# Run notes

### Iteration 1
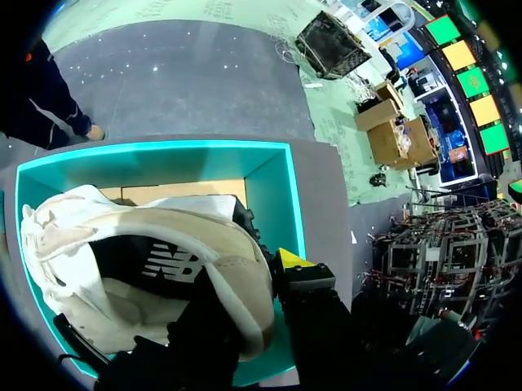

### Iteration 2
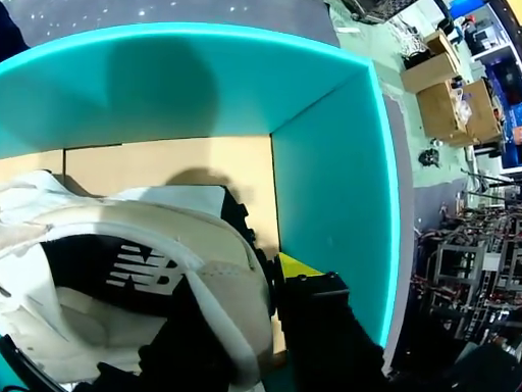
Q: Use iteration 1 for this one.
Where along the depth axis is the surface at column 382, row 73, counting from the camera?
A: The surface at column 382, row 73 sits about 3.194 meters away.
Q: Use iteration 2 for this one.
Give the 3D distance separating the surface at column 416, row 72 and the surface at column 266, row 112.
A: Roughly 2.164 meters.
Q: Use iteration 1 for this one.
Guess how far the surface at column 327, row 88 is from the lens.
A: Maybe 1.743 meters.
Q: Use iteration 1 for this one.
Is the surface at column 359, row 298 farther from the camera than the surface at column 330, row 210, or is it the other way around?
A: The surface at column 359, row 298, it's more distant.
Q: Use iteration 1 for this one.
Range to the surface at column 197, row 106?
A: About 1.063 meters from the camera.
